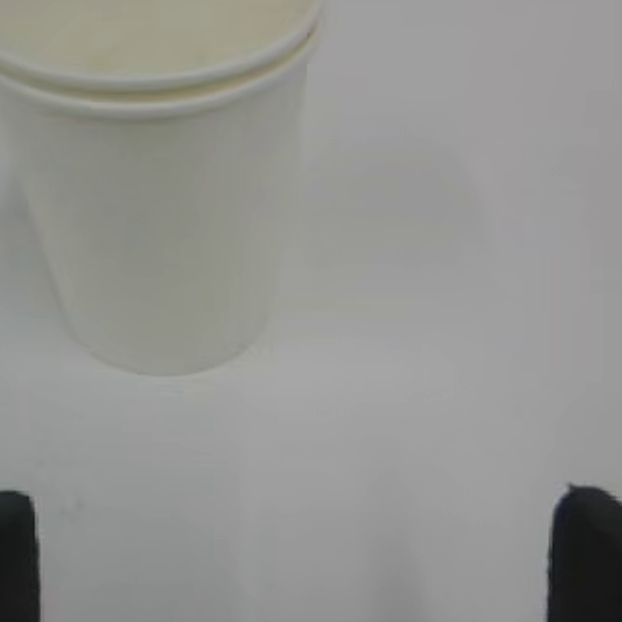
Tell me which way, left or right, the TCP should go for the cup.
left

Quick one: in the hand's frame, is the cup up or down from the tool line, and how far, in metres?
up 0.053m

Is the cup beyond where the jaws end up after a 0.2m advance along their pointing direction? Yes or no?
no

